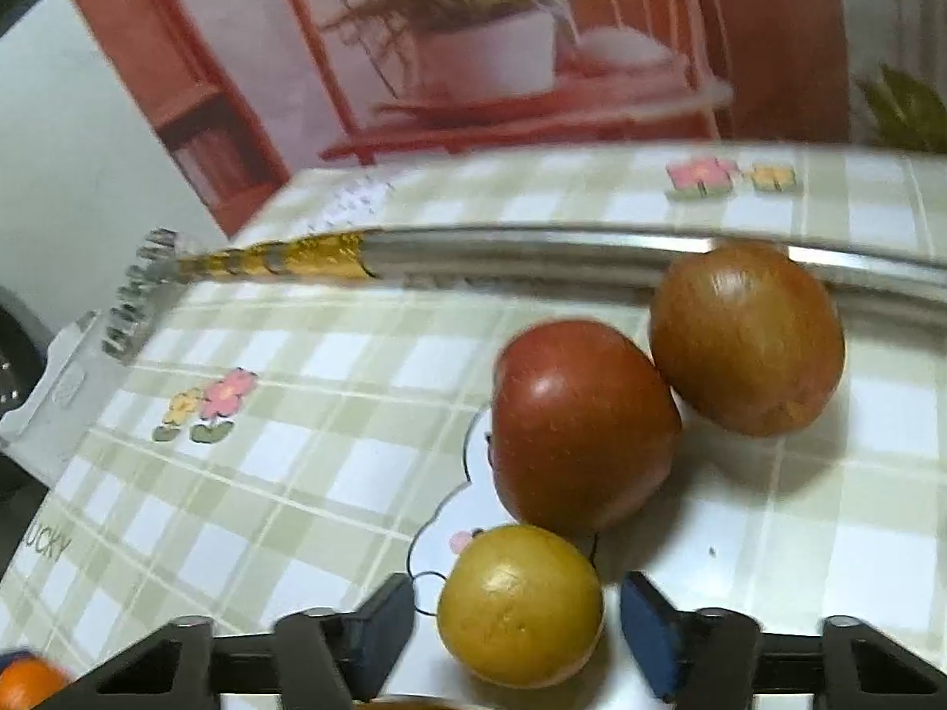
Which would survive longer if the image were gradually cropped from the right: the yellow-green fruit @ x=518, y=609 or the small brown fruit @ x=743, y=328? the yellow-green fruit
Asked to hand over the left-hand one of the two as seen in the picture, which would you give, the yellow-green fruit @ x=518, y=609 or the small brown fruit @ x=743, y=328? the yellow-green fruit
